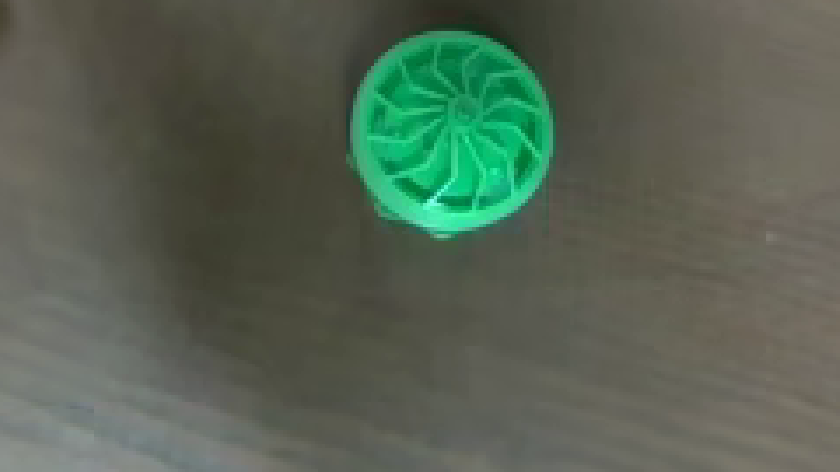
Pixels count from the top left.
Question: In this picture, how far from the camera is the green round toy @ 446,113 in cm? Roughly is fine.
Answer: 29 cm

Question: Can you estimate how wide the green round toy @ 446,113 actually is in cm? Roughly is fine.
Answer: 5 cm

